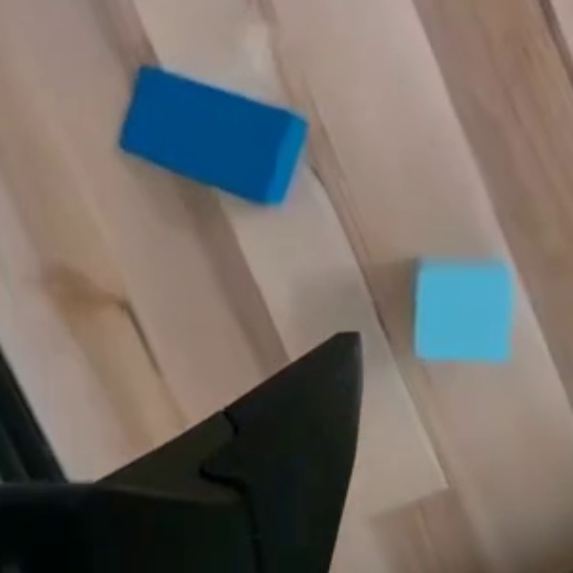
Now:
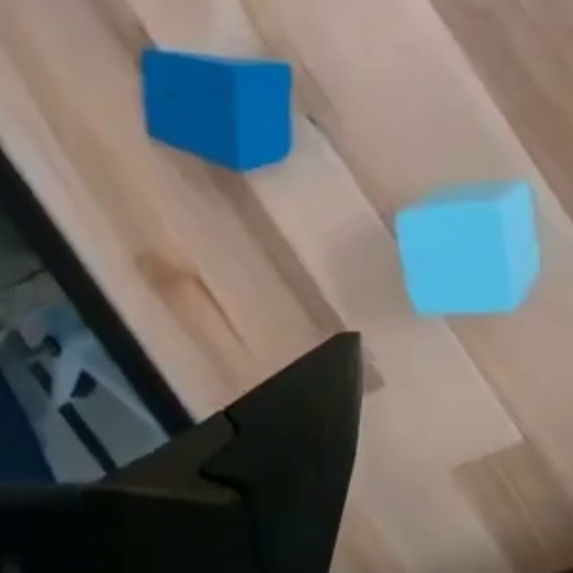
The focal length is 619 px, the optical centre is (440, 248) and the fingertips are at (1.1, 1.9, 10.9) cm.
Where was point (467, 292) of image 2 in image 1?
[471, 341]
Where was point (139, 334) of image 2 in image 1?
[15, 362]
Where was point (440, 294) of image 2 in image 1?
[444, 339]
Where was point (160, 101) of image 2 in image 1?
[147, 117]
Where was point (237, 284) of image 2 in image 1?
[175, 316]
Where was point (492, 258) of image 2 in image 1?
[499, 316]
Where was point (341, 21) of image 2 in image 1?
[370, 98]
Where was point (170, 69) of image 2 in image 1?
[170, 90]
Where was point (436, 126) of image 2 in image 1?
[434, 202]
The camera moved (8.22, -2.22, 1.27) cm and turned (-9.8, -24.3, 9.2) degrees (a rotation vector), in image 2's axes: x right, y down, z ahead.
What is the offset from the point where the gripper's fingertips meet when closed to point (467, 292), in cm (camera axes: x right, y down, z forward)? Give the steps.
Same point in image 1: (471, 341)
Lens distortion: small
Corrected for the turn = (471, 341) rotated by (9.8, 24.3, -9.2) degrees = (763, 208)
Disparity in x = 763 - 467 = 296 px
Pixels from centre = 763 - 440 = 323 px
Depth = (focal length · move right - pixels from centre · move ahead) / disparity = (619 · 8.22 - 323 · 1.27) / 296 = (5088.18 - 410.21) / 296 = 4677.97 / 296 = 15.8 cm
Right of the camera = (x - centre x) · depth / focal length = (467 - 440) · 15.8 / 619 = 0.7 cm
Down from the camera = (y - centre y) · depth / focal length = (292 - 248) · 15.8 / 619 = 1.1 cm
From the fingertips = (right, down, depth) - fingertips = (0.7, 1.1, 15.8) - (1.1, 1.9, 10.9) = (-0.4, -0.8, 4.9) cm
Would the fingertips close on that exact spot? no
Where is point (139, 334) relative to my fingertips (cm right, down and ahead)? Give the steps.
Same point in image 1: (15, 362)
Lens distortion: small
Corrected for the turn = (15, 362) rotated by (9.8, 24.3, -9.2) degrees = (344, 280)
Disparity in x = 344 - 139 = 205 px
Pixels from centre = 344 - 440 = -96 px
Depth = (focal length · move right - pixels from centre · move ahead) / disparity = (619 · 8.22 - (-96) · 1.27) / 205 = (5088.18 - (-121.92)) / 205 = 5210.1 / 205 = 25.4 cm
Right of the camera = (x - centre x) · depth / focal length = (139 - 440) · 25.4 / 619 = -12.4 cm
Down from the camera = (y - centre y) · depth / focal length = (334 - 248) · 25.4 / 619 = 3.5 cm
From the fingertips = (right, down, depth) - fingertips = (-12.4, 3.5, 25.4) - (1.1, 1.9, 10.9) = (-13.5, 1.6, 14.5) cm
Would the fingertips close on that exact spot? no
